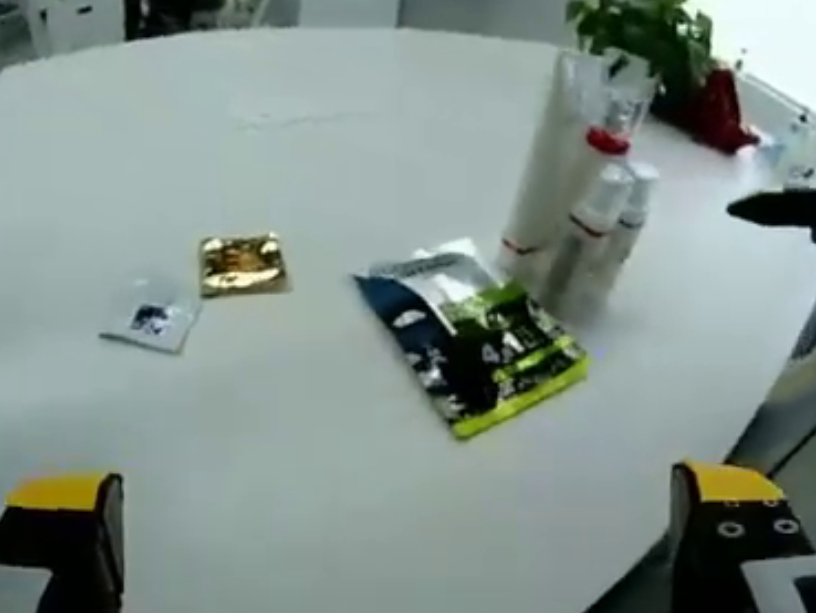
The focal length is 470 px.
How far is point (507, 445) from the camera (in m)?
0.255
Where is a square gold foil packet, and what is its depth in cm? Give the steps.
Location: (235, 264)
Opposite edges: (202, 267), (284, 261)
Apparent span = sqrt((284 - 202)^2 + (267 - 261)^2) = 82 px
Real span: about 6.4 cm
Depth = focal length * real span / apparent span = 470 * 6.4 / 82 = 36.7 cm
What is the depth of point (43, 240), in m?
0.331
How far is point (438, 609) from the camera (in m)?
0.175
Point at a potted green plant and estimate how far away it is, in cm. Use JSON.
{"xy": [649, 25], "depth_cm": 81.0}
